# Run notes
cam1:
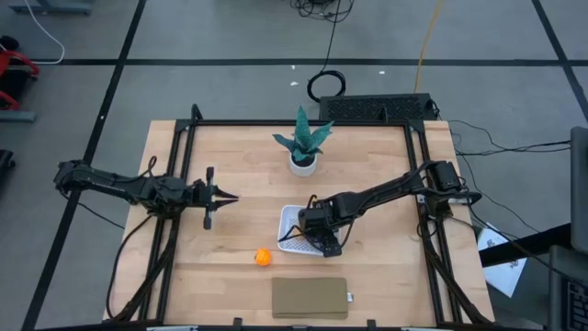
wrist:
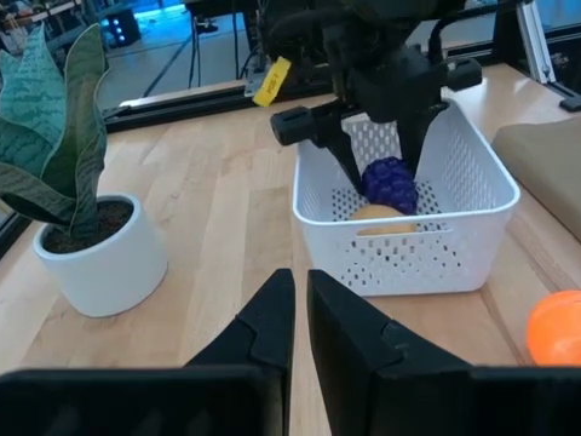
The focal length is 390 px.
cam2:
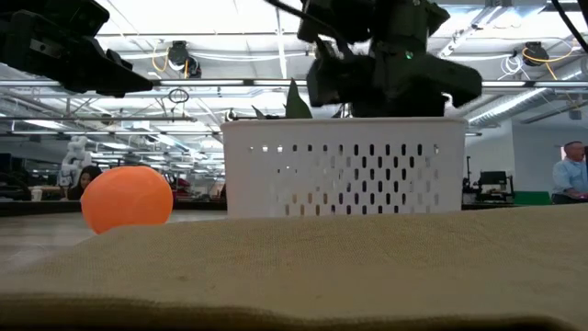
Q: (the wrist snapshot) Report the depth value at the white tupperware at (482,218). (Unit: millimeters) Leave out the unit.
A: 261
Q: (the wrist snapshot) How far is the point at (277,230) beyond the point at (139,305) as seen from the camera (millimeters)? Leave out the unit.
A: 59
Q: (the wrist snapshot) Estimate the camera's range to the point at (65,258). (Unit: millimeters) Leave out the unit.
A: 301
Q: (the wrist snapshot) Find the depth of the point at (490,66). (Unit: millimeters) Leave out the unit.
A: 675
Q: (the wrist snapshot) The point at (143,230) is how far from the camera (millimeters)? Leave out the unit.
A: 345
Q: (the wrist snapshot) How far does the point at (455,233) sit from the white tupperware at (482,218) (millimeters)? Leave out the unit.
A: 19
